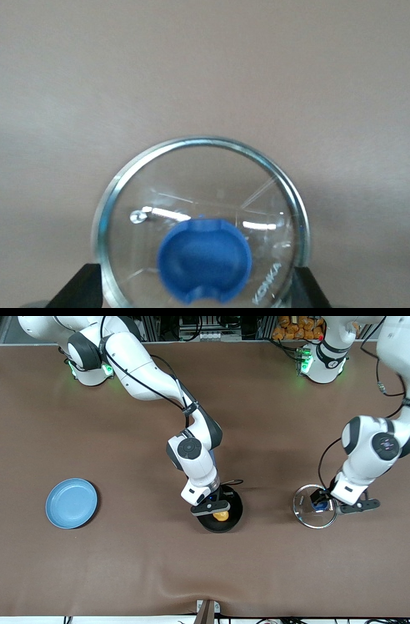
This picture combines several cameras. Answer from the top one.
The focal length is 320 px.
the lid @ column 208, row 193 alignment move from the gripper axis (inches)	right: 0.1, up: 1.1
the lid @ column 208, row 193 depth along approach from the gripper tips (inches)	4.2
